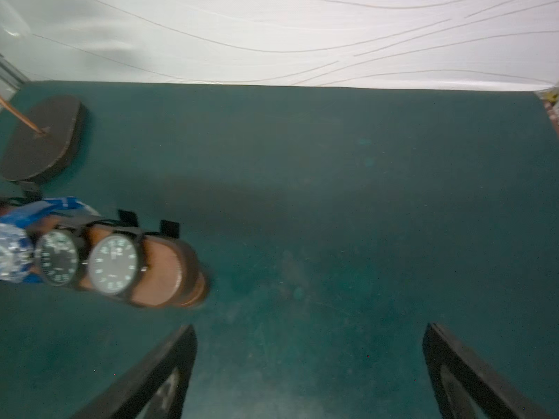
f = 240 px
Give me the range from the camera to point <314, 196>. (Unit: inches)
14.3 in

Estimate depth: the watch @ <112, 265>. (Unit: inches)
7.3 in

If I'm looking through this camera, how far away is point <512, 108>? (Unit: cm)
36.7 cm

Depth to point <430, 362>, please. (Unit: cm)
8.7 cm

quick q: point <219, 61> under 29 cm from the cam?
No

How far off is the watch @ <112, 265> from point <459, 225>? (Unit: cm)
38.5 cm

